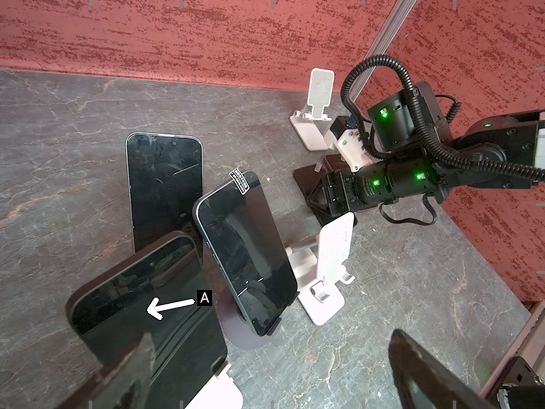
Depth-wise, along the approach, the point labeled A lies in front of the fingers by 4 cm.
